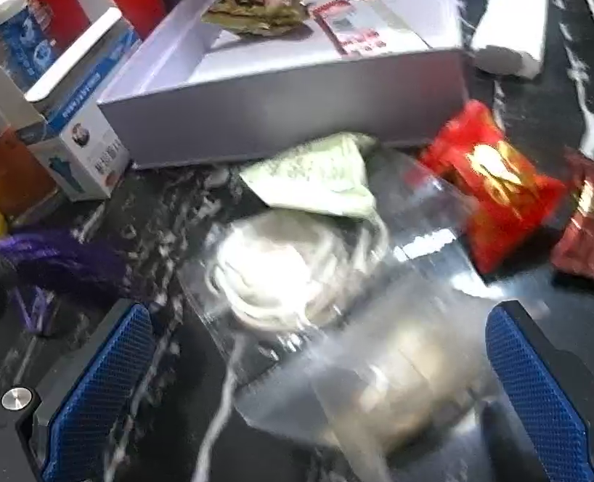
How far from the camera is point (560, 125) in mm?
204

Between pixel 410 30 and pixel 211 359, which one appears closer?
pixel 211 359

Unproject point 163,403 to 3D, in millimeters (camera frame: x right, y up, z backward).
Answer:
(-59, -73, -184)

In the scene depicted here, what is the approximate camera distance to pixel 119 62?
0.287 meters

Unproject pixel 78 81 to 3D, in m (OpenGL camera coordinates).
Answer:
(-0.144, 0.098, -0.253)

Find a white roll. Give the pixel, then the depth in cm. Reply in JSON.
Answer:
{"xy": [510, 22], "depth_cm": 23.9}

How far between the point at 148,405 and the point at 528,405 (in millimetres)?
158

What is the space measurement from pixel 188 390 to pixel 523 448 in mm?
135

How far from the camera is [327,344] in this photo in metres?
0.160

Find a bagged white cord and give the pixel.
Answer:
(285,276)

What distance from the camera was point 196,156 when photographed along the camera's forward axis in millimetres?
273

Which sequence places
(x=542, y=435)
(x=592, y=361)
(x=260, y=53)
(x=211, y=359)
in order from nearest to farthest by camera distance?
(x=542, y=435), (x=592, y=361), (x=211, y=359), (x=260, y=53)

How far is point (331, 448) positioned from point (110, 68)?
0.273 m

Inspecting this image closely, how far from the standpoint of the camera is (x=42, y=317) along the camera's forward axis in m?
0.239

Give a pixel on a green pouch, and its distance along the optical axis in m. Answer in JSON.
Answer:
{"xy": [322, 175], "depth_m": 0.190}

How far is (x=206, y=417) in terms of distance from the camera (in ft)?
0.573

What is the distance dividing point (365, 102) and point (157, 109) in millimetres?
123

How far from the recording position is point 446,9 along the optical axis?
29.6 centimetres

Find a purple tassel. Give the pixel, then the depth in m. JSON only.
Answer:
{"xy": [67, 255], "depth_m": 0.170}

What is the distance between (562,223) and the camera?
0.547 ft

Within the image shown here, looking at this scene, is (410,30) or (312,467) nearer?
(312,467)
